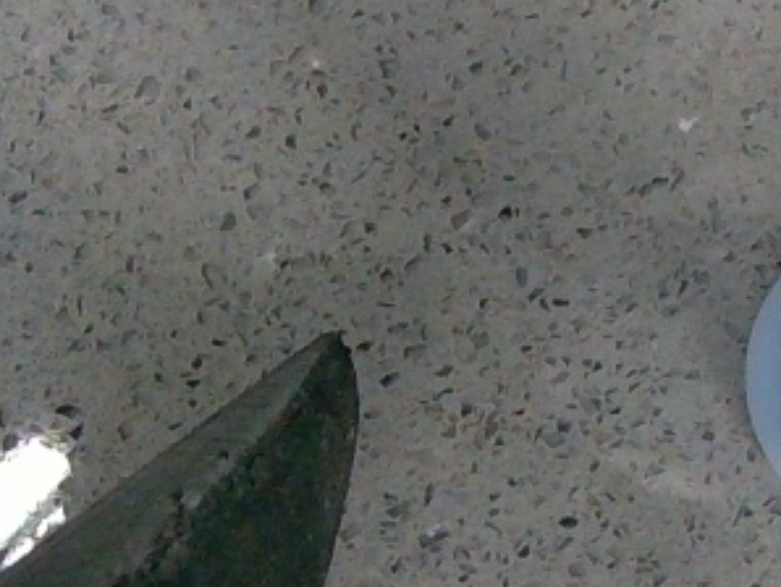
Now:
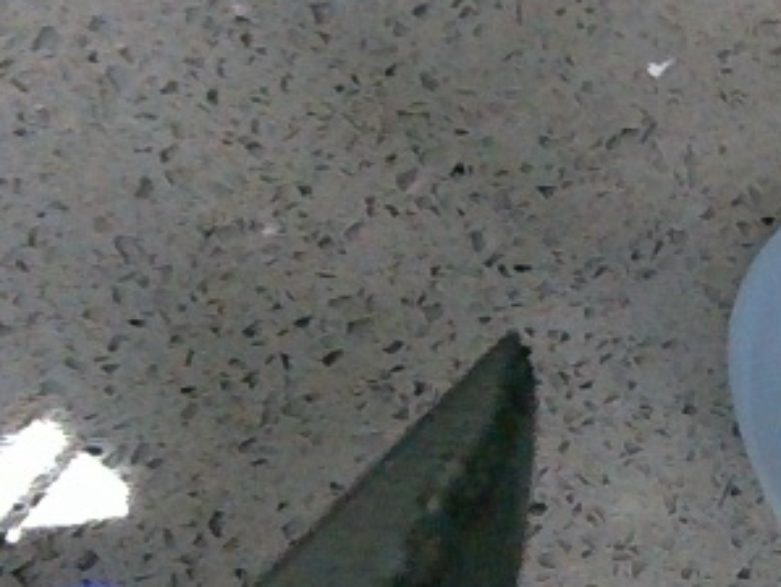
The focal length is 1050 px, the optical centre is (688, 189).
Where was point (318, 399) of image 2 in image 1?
[376, 417]
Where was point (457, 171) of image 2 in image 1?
[505, 213]
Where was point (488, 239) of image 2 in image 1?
[531, 276]
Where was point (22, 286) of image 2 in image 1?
[119, 308]
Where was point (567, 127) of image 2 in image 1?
[604, 175]
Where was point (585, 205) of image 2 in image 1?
[619, 247]
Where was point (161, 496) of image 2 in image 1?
hidden
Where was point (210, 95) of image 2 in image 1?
[289, 140]
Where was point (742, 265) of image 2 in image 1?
[759, 302]
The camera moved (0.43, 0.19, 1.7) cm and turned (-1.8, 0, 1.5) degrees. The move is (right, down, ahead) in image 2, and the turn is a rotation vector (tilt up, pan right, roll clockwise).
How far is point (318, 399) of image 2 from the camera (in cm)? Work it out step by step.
In image 1: (376, 417)
Lens distortion: small
With the camera's turn undone = (376, 417) rotated by (1.8, 0, -1.5) degrees = (384, 391)
Disparity in x = 384 - 318 = 66 px
Pixels from centre = 384 - 688 = -304 px
Depth = (focal length · move right - pixels from centre · move ahead) / disparity = (1050 · 0.43 - (-304) · 1.7) / 66 = (451.5 - (-516.8)) / 66 = 968.3 / 66 = 14.7 cm
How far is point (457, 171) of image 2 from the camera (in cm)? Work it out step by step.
In image 1: (505, 213)
Lens distortion: small
With the camera's turn undone = (505, 213) rotated by (1.8, 0, -1.5) degrees = (505, 185)
Disparity in x = 505 - 457 = 48 px
Pixels from centre = 505 - 688 = -183 px
Depth = (focal length · move right - pixels from centre · move ahead) / disparity = (1050 · 0.43 - (-183) · 1.7) / 48 = (451.5 - (-311.1)) / 48 = 762.6 / 48 = 15.9 cm
